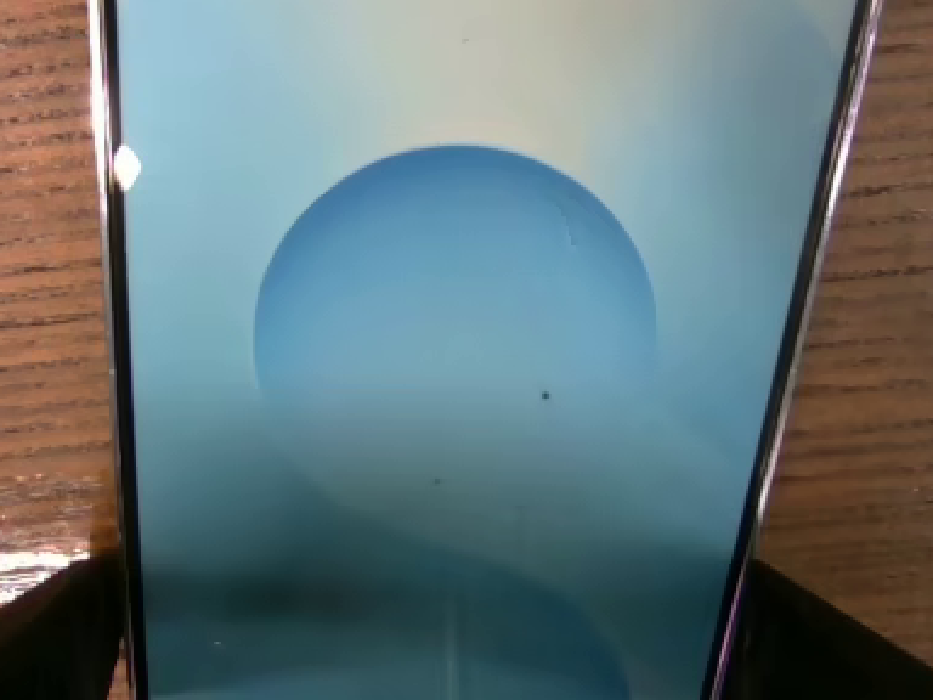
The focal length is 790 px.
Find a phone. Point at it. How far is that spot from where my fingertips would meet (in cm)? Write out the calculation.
Where the fingertips would meet: at (413, 602), depth ≈ 9.5 cm
Phone: at (477, 100), depth ≈ 7.5 cm
Forward = object depth - fingertip depth = 7.5 - 9.5 = -2.0 cm
Right of the fingertips ≈ 0.6 cm
Down from the fingertips ≈ -5.5 cm
Total distance = √(forward² + right² + down²) = √((-2.0)² + 0.6² + (-5.5)²) = 5.9 cm
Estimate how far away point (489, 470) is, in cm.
8.8
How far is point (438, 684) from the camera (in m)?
0.096
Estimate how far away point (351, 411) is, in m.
0.085
